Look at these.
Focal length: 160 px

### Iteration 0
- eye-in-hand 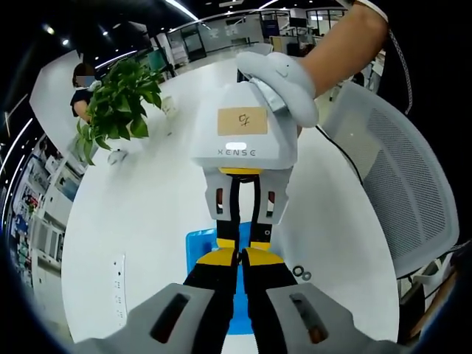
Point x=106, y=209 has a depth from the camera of 375 millimetres.

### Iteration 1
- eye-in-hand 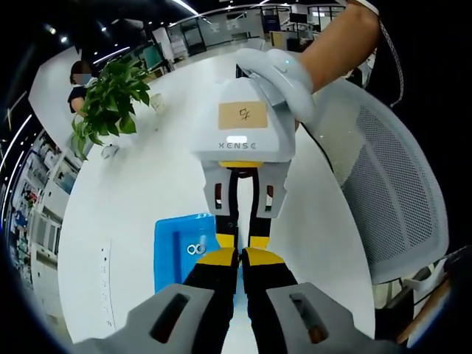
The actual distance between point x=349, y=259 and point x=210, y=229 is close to 258 millimetres.
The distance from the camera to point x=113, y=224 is 318 millimetres.
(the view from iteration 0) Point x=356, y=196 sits 251 millimetres from the camera.

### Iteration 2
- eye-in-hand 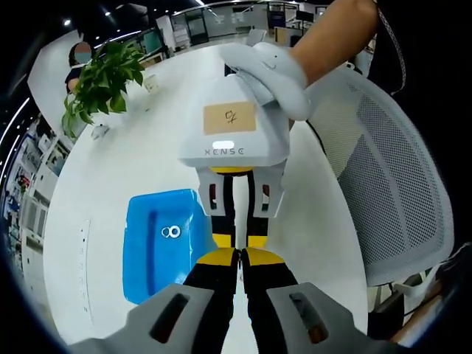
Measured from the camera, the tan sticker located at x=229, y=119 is 71 millimetres away.
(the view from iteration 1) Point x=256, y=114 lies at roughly 76 millimetres from the camera.
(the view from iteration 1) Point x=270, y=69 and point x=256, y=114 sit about 28 millimetres from each other.
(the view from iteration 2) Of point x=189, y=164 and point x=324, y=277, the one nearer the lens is point x=189, y=164.
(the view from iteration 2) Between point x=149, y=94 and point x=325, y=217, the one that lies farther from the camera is point x=149, y=94.
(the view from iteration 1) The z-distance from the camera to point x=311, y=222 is 246 millimetres.
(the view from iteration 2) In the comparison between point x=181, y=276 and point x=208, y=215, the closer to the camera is point x=208, y=215.
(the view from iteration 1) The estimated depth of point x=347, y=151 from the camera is 324 millimetres.
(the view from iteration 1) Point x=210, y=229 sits 271 millimetres from the camera.
